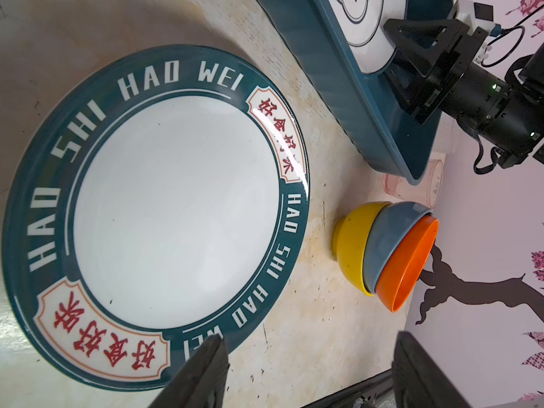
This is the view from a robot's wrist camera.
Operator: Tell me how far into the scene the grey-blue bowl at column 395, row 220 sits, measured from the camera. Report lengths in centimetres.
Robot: That's 31.1 centimetres.
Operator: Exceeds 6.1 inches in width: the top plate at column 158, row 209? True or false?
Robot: True
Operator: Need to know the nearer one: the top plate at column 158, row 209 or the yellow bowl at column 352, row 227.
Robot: The top plate is the nearer one.
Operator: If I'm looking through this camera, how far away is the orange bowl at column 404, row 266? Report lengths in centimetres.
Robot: Looks like 28.9 centimetres.
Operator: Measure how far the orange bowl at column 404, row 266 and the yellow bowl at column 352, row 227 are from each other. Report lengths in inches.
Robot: Best guess: 2.9 inches.
